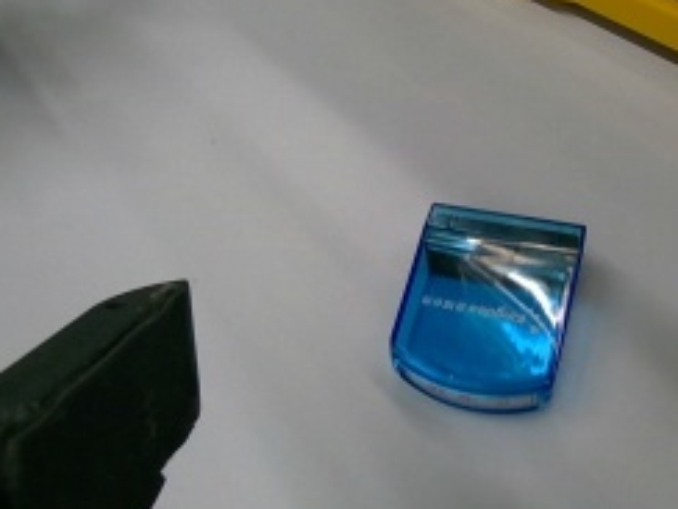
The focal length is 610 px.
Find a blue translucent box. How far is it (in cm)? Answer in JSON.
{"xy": [479, 332], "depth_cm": 16.9}
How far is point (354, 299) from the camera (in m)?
0.20
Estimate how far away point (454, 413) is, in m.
0.18
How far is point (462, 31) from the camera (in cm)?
28.8
